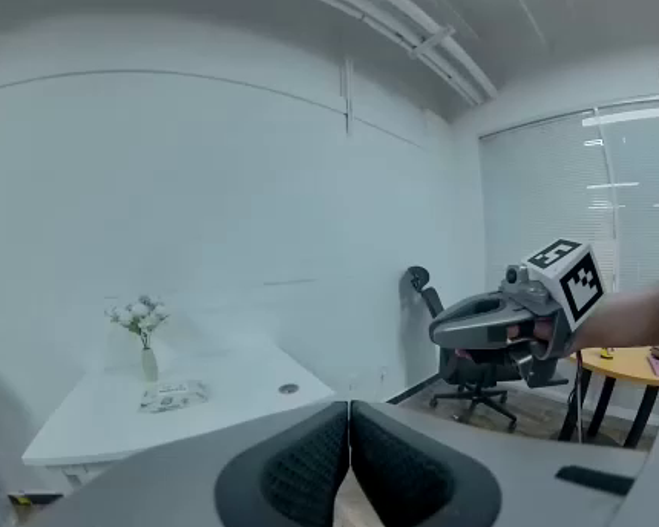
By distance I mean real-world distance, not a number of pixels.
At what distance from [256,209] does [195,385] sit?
928 millimetres

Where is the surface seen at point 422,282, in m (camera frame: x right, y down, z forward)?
(0.777, 0.152, 1.842)

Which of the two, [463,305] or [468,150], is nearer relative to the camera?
[463,305]

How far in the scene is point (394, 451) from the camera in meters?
0.066

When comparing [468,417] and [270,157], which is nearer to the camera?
[270,157]

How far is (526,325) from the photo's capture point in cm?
17.9

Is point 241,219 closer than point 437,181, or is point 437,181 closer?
point 241,219

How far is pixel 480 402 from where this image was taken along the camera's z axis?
4.982 ft

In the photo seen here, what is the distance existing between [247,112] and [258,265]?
2.989 feet

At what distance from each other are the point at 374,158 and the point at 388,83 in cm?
95.0

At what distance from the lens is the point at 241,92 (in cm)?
122.5

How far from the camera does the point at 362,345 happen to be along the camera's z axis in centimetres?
165.3

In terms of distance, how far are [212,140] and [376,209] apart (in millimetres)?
1188

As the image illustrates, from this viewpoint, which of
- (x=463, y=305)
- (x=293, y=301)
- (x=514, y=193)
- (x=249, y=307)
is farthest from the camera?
(x=514, y=193)

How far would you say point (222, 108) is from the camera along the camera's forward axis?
3.849ft

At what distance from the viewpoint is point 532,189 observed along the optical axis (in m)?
1.754

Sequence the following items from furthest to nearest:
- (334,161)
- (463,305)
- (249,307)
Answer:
(334,161)
(249,307)
(463,305)

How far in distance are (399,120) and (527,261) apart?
2239mm

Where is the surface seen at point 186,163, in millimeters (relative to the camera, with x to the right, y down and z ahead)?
(-735, -526, 1079)

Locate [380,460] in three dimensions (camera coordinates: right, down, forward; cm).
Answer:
(1.9, 7.9, 7.2)

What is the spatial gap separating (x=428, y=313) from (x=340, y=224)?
1.288 m

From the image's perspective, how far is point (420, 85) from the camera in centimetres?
223.7

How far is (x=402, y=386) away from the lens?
6.288 feet
